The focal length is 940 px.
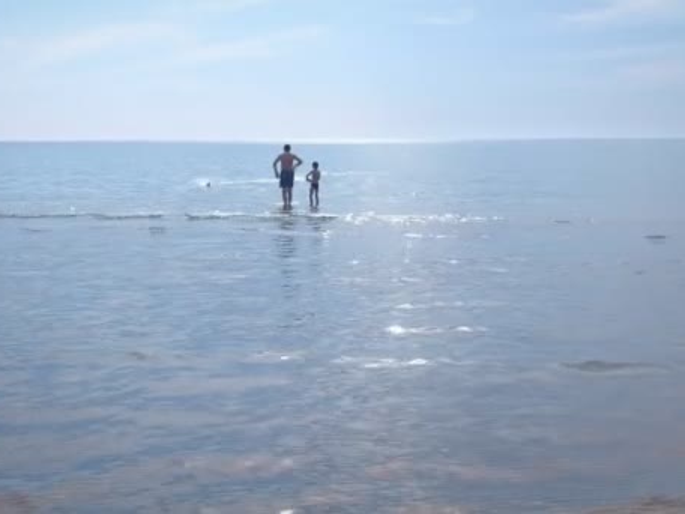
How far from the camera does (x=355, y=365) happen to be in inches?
384

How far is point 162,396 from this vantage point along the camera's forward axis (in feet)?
28.1

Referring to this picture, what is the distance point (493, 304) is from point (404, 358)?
3782 mm

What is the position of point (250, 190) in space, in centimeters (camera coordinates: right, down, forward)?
(-488, -353, 4960)

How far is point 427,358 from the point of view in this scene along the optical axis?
33.3ft

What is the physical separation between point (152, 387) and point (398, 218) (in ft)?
70.9

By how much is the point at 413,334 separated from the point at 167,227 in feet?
52.0

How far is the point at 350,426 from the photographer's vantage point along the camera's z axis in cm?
768

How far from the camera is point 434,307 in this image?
528 inches

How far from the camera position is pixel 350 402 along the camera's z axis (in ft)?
27.5

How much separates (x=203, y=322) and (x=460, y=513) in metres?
6.70

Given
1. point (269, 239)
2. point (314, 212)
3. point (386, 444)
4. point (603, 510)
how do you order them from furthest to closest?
point (314, 212) → point (269, 239) → point (386, 444) → point (603, 510)

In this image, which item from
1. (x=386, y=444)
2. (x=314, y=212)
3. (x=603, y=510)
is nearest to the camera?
(x=603, y=510)

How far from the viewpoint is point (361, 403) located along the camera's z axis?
27.3 feet

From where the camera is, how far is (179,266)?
57.9ft

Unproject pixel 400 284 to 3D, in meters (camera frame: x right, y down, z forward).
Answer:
(0.96, 0.46, 15.74)

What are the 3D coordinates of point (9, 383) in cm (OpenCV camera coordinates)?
(-317, 121, 889)

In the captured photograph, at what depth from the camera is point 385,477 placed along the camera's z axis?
6.53 meters

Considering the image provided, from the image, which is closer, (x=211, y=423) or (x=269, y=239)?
(x=211, y=423)

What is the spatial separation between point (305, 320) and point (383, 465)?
18.2 feet

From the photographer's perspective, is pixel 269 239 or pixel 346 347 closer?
pixel 346 347

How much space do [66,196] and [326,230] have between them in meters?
22.5
